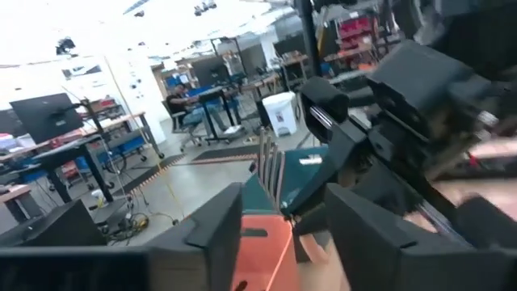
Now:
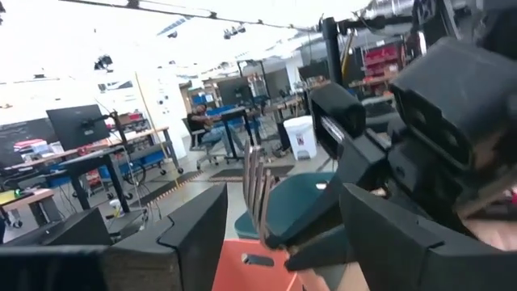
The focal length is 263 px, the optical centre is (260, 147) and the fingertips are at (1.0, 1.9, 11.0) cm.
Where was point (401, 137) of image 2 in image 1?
[378, 119]
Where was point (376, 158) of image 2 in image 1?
[359, 138]
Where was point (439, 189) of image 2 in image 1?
[409, 159]
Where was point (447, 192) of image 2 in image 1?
[415, 161]
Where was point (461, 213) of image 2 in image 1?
[428, 177]
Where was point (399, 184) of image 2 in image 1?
[378, 157]
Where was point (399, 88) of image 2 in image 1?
[374, 81]
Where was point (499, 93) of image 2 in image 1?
[445, 82]
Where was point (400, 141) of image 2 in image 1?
[377, 123]
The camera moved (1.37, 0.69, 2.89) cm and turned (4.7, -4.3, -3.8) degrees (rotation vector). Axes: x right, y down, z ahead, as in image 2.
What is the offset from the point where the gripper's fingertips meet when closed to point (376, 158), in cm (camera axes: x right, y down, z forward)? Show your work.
Same point in image 1: (359, 138)
Lens distortion: small
Corrected for the turn = (359, 138) rotated by (-4.7, 4.3, 3.8) degrees = (382, 167)
Disparity in y = 167 − 158 = 9 px, too small to triangulate
Depth ≈ 16.5 cm
Right of the camera = (x − centre x) × depth / focal length = (376 − 260) × 16.5 / 263 = 7.3 cm
Down from the camera = (y − centre y) × depth / focal length = (158 − 147) × 16.5 / 263 = 0.7 cm
From the fingertips = (right, down, depth) − fingertips = (7.3, 0.7, 16.5) − (1.0, 1.9, 11.0) = (6.3, -1.2, 5.5) cm
Is that point where the fingertips would close? no
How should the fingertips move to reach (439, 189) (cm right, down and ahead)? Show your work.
Same point in image 1: (409, 159)
Lens distortion: small
Corrected for the turn = (409, 159) rotated by (-4.7, 4.3, 3.8) degrees = (436, 193)
Disparity in y = 193 − 189 = 4 px, too small to triangulate
Depth ≈ 14.7 cm
Right of the camera = (x − centre x) × depth / focal length = (439 − 260) × 14.7 / 263 = 10.0 cm
Down from the camera = (y − centre y) × depth / focal length = (189 − 147) × 14.7 / 263 = 2.3 cm
From the fingertips = (right, down, depth) − fingertips = (10.0, 2.3, 14.7) − (1.0, 1.9, 11.0) = (9.0, 0.4, 3.7) cm
Is that point where the fingertips would close? no
